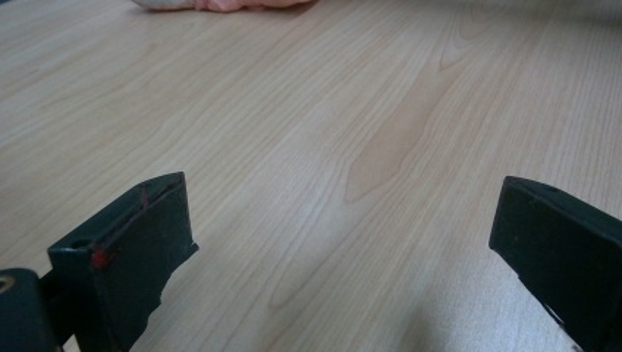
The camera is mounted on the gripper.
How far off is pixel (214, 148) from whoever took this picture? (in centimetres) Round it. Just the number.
19
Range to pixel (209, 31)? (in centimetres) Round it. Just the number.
28
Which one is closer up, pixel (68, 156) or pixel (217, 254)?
pixel (217, 254)
